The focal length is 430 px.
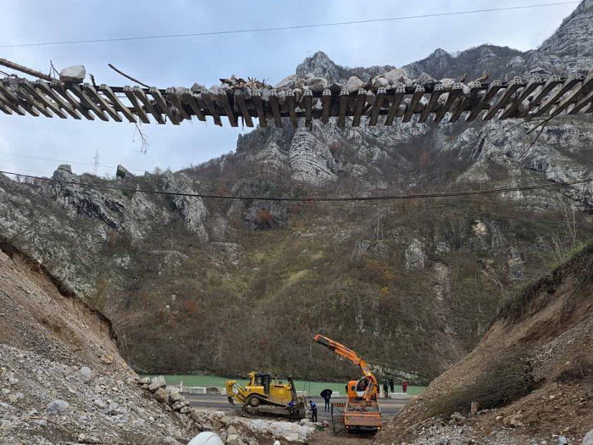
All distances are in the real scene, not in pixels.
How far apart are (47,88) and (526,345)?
1080cm

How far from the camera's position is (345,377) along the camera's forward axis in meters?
38.7

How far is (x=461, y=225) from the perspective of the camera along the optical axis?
2409 inches

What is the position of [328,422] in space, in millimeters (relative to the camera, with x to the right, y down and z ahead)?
(1322, 8320, 17953)

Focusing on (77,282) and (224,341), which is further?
(224,341)

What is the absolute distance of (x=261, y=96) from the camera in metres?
5.91

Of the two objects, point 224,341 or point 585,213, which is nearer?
point 224,341

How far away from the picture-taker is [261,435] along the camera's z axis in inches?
482

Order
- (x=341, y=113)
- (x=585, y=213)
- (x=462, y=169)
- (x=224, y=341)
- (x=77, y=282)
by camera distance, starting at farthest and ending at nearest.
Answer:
(x=462, y=169), (x=585, y=213), (x=224, y=341), (x=77, y=282), (x=341, y=113)

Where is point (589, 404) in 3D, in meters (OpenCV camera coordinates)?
(3.90, 2.43, 5.75)

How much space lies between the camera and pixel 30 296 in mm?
9305

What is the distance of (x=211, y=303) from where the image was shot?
55.2m

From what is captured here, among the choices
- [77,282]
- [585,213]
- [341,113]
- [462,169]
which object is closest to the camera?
[341,113]

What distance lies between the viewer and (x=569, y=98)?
19.5 feet

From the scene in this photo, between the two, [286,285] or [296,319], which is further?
[286,285]

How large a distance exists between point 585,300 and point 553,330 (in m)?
0.94

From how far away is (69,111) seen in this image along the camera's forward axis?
631 centimetres

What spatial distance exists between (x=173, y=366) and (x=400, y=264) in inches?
1208

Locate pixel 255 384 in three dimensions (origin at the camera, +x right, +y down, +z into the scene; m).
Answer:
(-1.89, 7.45, 19.88)

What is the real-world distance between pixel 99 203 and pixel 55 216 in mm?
9304

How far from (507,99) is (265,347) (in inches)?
1632

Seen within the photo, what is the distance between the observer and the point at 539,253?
51.6 m

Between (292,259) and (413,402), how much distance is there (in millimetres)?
54575
